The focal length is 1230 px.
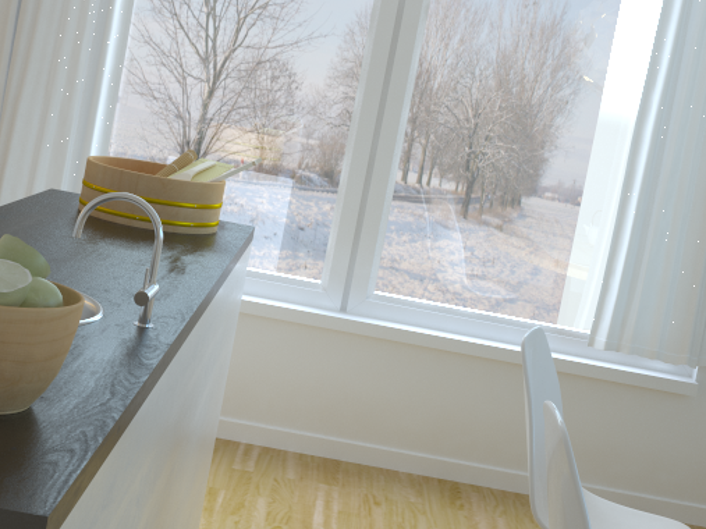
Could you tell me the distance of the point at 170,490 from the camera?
253 cm

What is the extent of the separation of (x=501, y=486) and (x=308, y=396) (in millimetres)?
814

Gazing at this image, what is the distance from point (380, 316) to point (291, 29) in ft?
3.76

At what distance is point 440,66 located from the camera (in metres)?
4.64

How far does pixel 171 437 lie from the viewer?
234cm

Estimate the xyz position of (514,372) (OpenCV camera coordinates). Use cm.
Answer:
(61, 41, 472)

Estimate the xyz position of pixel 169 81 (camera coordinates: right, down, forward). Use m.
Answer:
(-0.70, -0.70, 4.65)

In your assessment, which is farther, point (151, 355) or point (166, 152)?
point (166, 152)

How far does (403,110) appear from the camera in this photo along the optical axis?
4.65 m

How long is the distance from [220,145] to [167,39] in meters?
0.45

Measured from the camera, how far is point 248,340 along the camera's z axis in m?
4.70

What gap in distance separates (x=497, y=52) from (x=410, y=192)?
63 centimetres

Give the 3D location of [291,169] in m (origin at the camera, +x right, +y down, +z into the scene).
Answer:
(-0.23, -0.37, 4.70)

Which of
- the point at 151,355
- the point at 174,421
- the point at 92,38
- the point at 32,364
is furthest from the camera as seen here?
the point at 92,38

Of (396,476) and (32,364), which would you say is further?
(396,476)

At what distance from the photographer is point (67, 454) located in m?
1.41

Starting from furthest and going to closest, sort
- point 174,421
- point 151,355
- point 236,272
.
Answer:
point 236,272, point 174,421, point 151,355

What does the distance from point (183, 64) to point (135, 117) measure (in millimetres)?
271

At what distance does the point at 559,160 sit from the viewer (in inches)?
185

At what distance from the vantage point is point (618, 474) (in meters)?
4.77

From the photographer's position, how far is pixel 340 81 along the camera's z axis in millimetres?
4647

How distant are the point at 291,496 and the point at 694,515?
1.60 meters

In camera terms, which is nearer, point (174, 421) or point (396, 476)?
point (174, 421)
